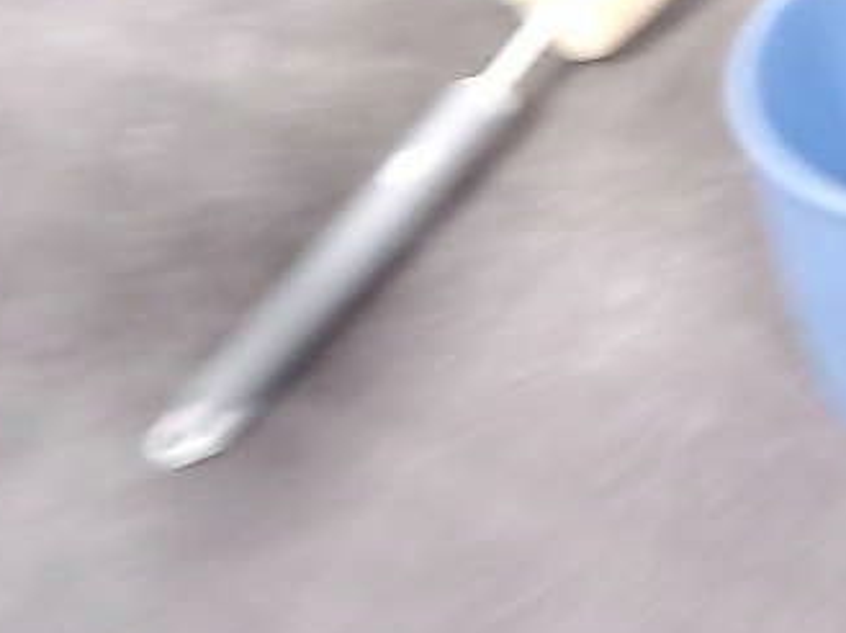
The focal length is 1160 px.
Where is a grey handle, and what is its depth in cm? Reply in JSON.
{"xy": [415, 181], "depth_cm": 37.9}
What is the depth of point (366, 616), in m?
0.33
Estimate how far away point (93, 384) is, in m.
0.39
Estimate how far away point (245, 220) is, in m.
0.41
